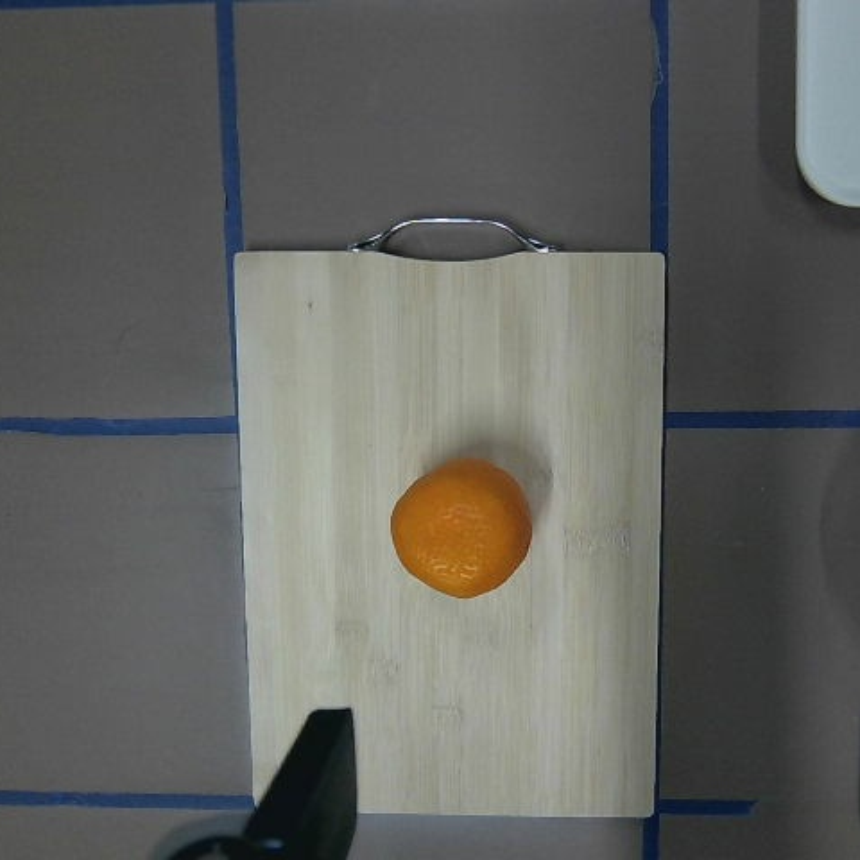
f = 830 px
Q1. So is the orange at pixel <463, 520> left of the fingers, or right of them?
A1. left

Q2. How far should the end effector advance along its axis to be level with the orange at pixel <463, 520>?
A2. approx. 0.248 metres

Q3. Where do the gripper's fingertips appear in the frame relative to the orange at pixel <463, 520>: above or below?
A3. below

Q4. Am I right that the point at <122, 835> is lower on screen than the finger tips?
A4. yes

